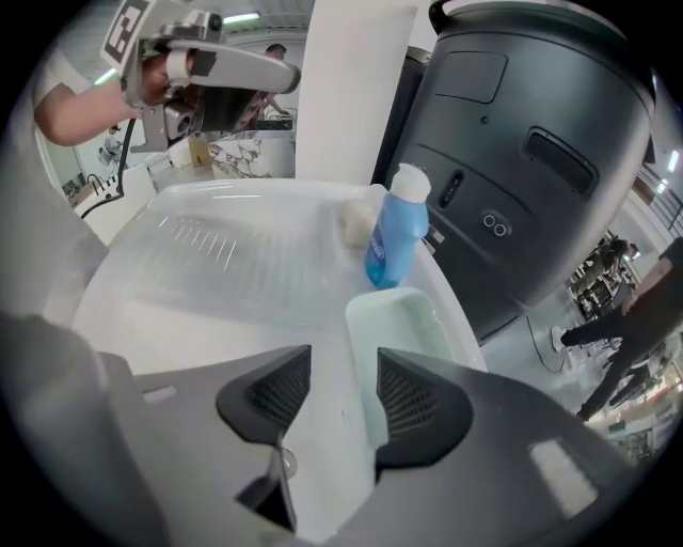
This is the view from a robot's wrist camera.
1. Farther one, the white cap seen at (411, 183) or the spot at (260, 202)?
(1) the spot at (260, 202)
(2) the white cap seen at (411, 183)
(1)
2. Give me the range from the camera to the spot at (400, 279).
(1) 35 cm
(2) 16 cm
(2)
3. If I drew a straight line from the white cap seen at (411, 183) to the spot at (428, 147), how long would it be?
(1) 33 cm
(2) 10 cm
(3) 18 cm
(1)
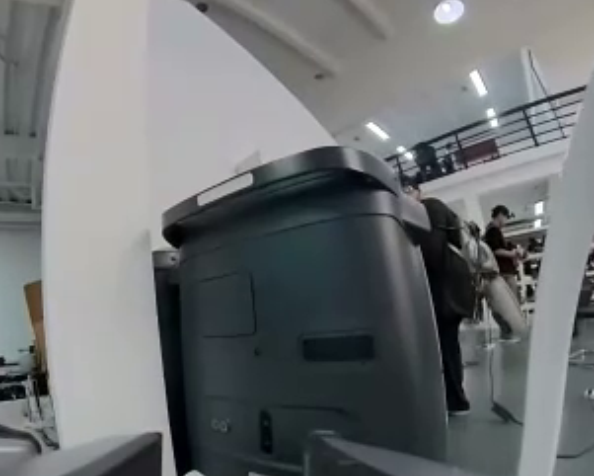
4. Farther one, the spot at (375, 390) or the spot at (196, 346)?
(1) the spot at (196, 346)
(2) the spot at (375, 390)
(1)
5. Give me the range from the camera to the spot at (54, 109).
(1) 29 cm
(2) 9 cm
(3) 53 cm
(4) 16 cm
(3)
6. If I drew a straight line from the spot at (247, 117) to the spot at (196, 346), how long would it be?
(1) 222 cm
(2) 128 cm
(3) 74 cm
(4) 383 cm
(1)
